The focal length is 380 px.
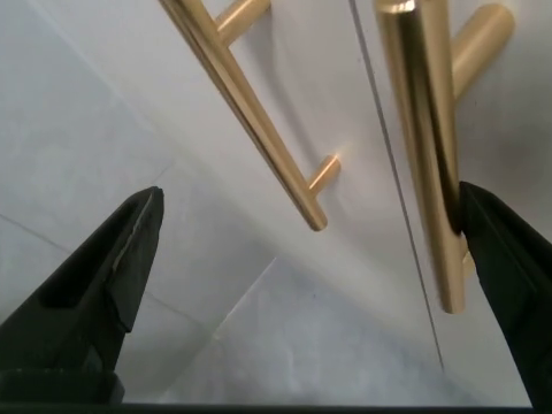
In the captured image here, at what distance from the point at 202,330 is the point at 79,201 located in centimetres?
41.5

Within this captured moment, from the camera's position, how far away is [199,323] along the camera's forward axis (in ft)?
2.619

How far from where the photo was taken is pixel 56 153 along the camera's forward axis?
1.596 feet

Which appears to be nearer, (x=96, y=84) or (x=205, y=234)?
(x=96, y=84)

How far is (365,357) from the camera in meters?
0.694

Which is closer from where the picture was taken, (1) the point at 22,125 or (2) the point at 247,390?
(1) the point at 22,125

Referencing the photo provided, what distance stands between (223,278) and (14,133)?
464mm

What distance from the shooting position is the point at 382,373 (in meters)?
0.667

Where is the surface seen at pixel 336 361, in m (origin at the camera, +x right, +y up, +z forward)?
(0.115, -0.295, 0.712)

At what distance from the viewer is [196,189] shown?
63.4 cm

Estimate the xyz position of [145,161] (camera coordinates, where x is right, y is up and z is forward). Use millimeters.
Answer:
(-196, 69, 567)

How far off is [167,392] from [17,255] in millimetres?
485

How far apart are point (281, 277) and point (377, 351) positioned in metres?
0.263

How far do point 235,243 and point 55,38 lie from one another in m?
0.460

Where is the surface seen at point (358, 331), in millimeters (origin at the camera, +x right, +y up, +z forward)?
(159, -241, 722)

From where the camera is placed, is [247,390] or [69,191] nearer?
[69,191]

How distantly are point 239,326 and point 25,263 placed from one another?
0.454m

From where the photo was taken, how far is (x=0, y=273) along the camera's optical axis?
506 millimetres

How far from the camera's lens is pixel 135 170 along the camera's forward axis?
1.844 feet

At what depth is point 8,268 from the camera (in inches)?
20.04

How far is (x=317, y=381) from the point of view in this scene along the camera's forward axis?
709 mm
